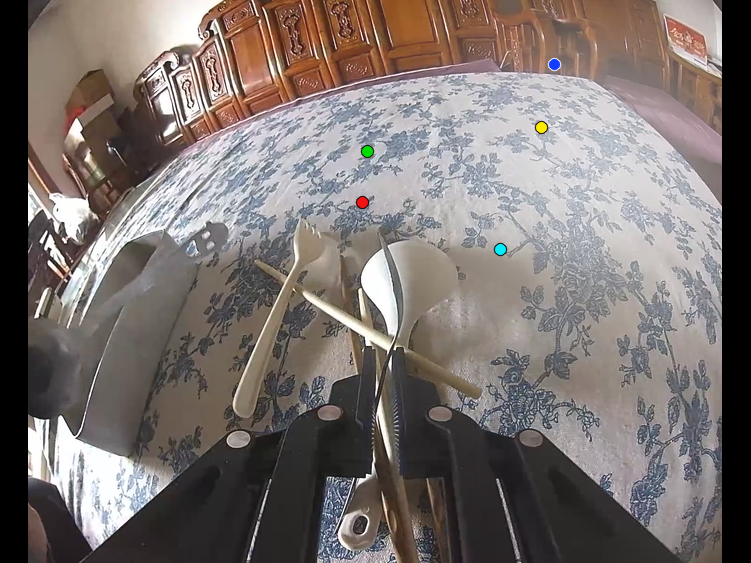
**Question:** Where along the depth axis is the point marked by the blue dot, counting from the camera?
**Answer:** 0.397 m

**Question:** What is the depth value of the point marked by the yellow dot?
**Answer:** 0.250 m

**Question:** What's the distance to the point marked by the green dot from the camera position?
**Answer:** 0.292 m

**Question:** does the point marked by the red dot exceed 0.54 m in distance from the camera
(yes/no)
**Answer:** no

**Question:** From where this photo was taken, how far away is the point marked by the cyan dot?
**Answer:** 0.170 m

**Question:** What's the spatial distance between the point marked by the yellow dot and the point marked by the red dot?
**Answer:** 0.221 m

